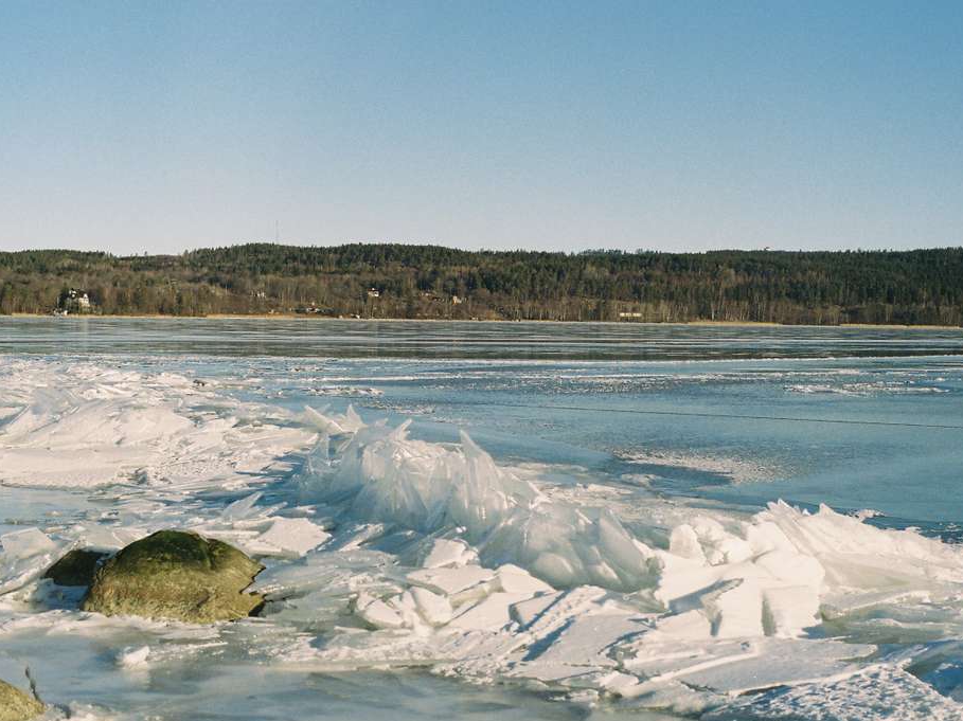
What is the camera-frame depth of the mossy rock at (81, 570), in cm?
610.5
